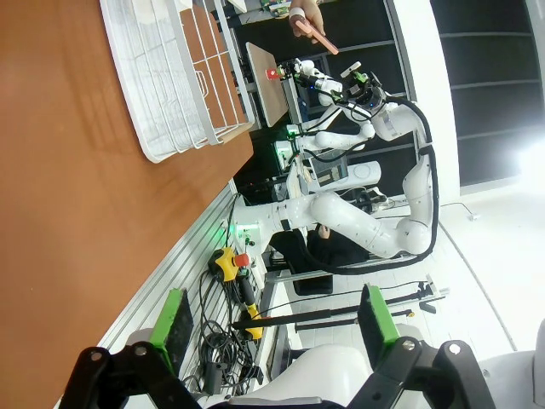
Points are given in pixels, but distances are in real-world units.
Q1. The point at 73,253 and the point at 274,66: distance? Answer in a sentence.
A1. It's about 8.6 feet.

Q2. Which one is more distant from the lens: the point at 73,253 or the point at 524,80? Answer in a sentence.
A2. It would be the point at 524,80.

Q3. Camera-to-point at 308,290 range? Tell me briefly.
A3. Depth: 10.1 feet.

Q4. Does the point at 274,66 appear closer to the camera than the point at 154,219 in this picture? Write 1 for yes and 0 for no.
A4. 0

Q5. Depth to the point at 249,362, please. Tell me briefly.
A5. 3.0 feet from the camera.

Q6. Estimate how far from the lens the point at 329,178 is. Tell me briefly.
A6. Looks like 11.2 feet.

